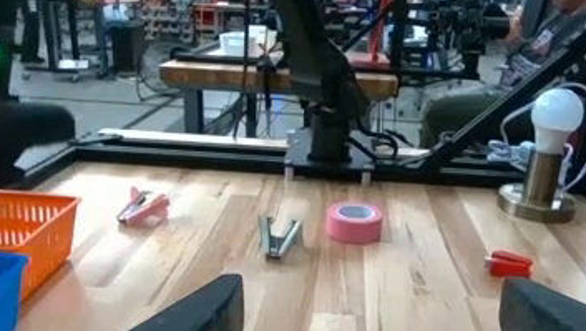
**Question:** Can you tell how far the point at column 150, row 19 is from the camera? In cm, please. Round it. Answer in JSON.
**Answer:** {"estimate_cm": 419}

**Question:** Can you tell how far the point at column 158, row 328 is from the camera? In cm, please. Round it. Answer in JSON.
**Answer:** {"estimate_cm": 8}

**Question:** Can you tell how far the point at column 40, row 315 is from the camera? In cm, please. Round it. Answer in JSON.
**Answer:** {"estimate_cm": 44}

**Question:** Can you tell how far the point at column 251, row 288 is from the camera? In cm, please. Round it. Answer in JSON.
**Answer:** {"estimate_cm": 49}

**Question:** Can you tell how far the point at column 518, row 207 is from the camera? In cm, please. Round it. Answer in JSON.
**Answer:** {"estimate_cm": 69}

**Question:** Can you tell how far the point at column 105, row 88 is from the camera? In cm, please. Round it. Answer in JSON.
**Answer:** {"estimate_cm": 416}

